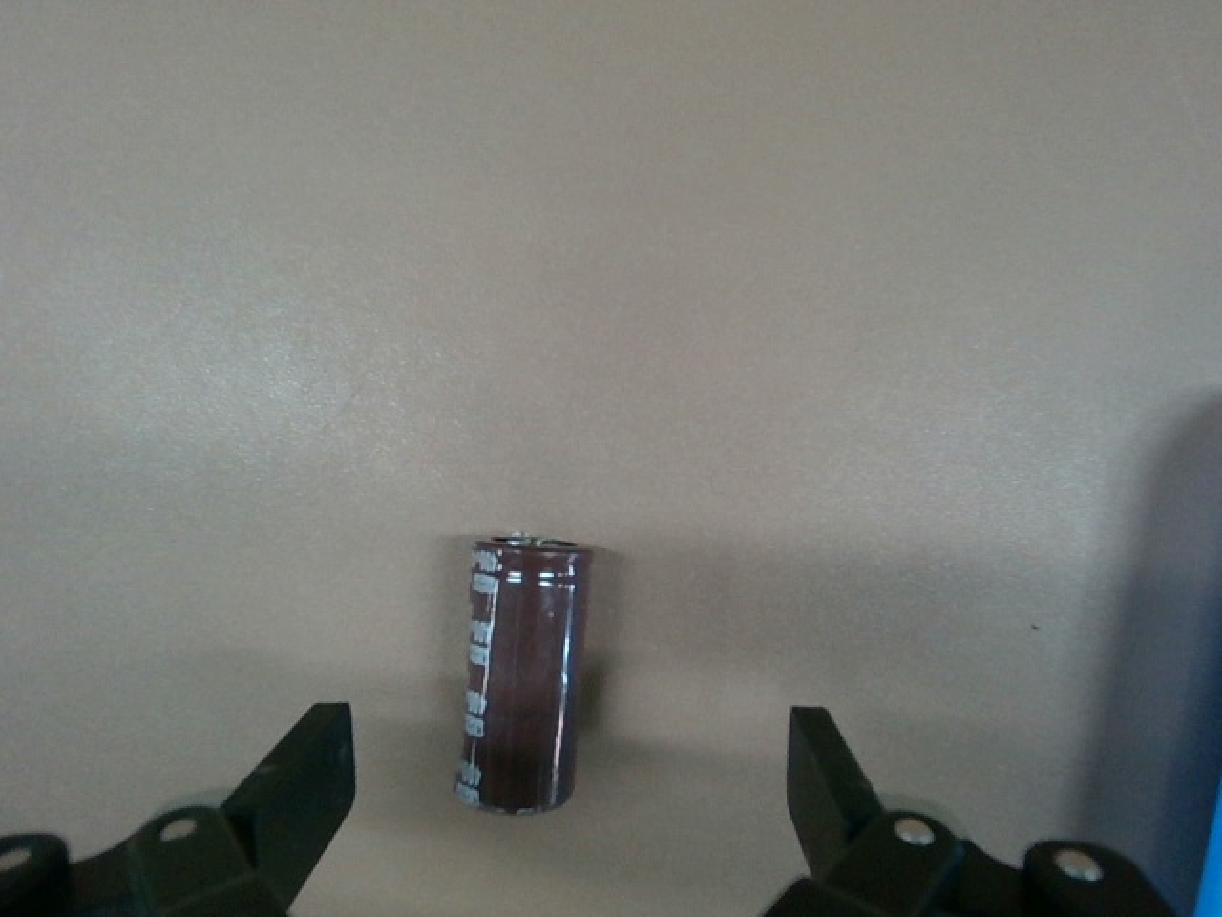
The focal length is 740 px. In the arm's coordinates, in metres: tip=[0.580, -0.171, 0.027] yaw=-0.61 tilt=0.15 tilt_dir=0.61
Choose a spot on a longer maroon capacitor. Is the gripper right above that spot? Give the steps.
Longer maroon capacitor: pixel (527, 581)
Going straight down, the gripper lands at: (571, 734)
Error right in the image ≈ -0.010 m
Error up in the image ≈ 0.037 m
Image right, in the arm's axes = (cos(yaw), sin(yaw)) = (cos(-0.61), sin(-0.61)) = (0.820, -0.573)
Image up, in the arm's axes = (-sin(yaw), cos(yaw)) = (0.573, 0.820)
Move = error right × image right + error up × image up = -0.010 × (0.820, -0.573) + 0.037 × (0.573, 0.820) = (0.013, 0.036) m
Goal = tip + move = (0.580, -0.171) + (0.013, 0.036) = (0.593, -0.135) m
Distance to move = √(0.013² + 0.036²) = 0.038 m
Lined up (within 0.02 m)? 0.038 ≥ 0.02, so no
